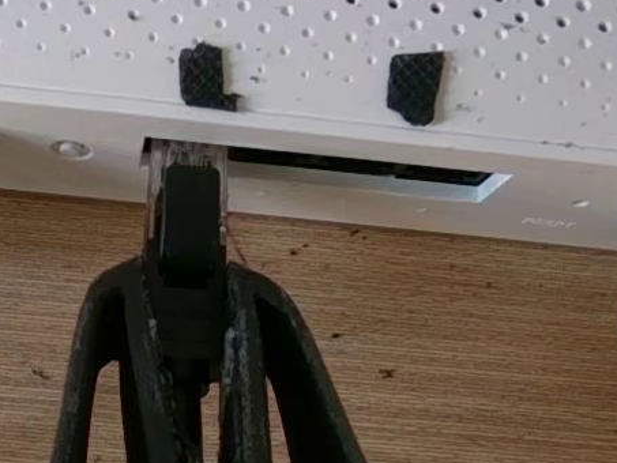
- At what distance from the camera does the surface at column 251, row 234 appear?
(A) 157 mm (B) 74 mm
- A
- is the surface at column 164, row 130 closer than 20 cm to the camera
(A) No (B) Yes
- B
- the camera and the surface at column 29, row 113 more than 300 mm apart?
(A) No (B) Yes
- A
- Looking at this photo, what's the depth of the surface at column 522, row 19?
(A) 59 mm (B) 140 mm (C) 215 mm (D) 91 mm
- B
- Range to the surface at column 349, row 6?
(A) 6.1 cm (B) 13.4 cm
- B
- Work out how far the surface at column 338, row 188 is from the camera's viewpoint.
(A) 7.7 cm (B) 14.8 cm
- B
